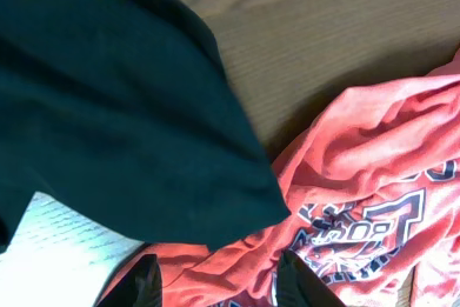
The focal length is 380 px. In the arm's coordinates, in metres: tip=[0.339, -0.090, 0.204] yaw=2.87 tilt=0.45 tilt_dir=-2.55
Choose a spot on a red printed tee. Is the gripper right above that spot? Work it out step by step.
Red printed tee: at (427, 149)
Going straight down, the gripper lands at: (138, 166)
Offset right in the image ~ 0.255 m
Offset up in the image ~ 0.008 m
Image right, in the arm's axes = (cos(yaw), sin(yaw)) = (cos(2.87), sin(2.87)) = (-0.963, 0.268)
Image up, in the arm's axes = (-sin(yaw), cos(yaw)) = (-0.268, -0.963)
Move = offset right * image right + offset up * image up = 0.255 * (-0.963, 0.268) + 0.008 * (-0.268, -0.963) = (-0.248, 0.061) m
Target = tip + move = (0.339, -0.090) + (-0.248, 0.061) = (0.091, -0.029) m
Distance to move = sqrt((-0.248)**2 + 0.061**2) = 0.255 m
Lined up (within 0.02 m)? 0.255 >= 0.02, so no
